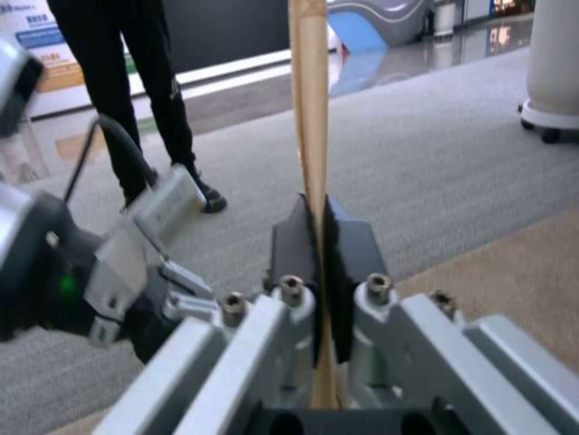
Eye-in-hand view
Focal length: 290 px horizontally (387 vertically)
Please tell me the depth of the point at 530,113 as seen from the camera. Measure in centimeters.
Answer:
127 cm.
Looking at this photo, what's the depth of the point at 151,328? Measure in centimeters.
Answer:
16 cm.
Of the two, the point at 114,284 and the point at 521,60, which one is farther back?
Answer:
The point at 521,60.
Guess how far the point at 341,110 is from the lens. Measure in centimeters.
Answer:
221 cm.
Find the distance between the point at 520,161 and the camera. Measure in centimeters.
Answer:
111 cm.
how far is the point at 530,113 from the point at 521,60 in real life
Measure in centimeters.
Answer:
167 cm.
Camera distance of the point at 381,45? Measure in centimeters.
Answer:
416 cm.
